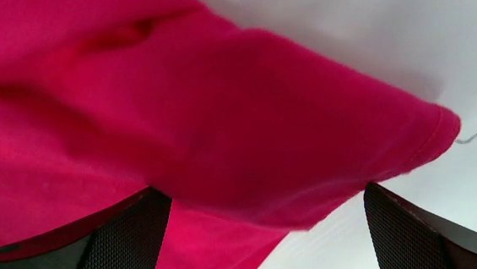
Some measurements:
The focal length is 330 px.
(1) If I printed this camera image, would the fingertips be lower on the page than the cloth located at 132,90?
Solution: yes
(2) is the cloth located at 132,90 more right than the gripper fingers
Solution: no
